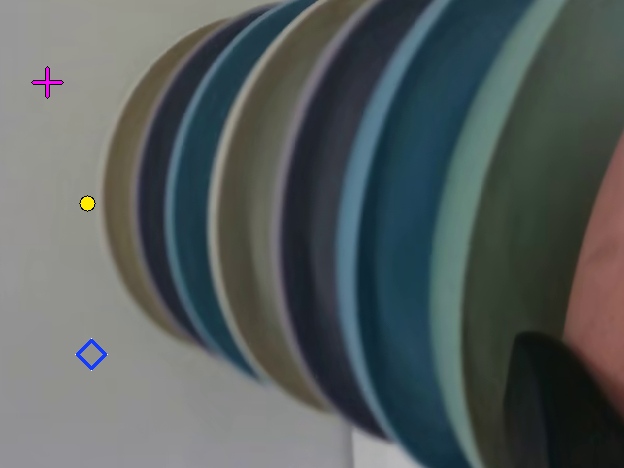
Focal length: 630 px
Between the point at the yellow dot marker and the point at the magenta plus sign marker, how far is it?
80 millimeters
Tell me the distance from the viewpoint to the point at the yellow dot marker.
427 millimeters
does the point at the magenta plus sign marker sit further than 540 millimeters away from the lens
no
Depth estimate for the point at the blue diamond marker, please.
436 millimeters
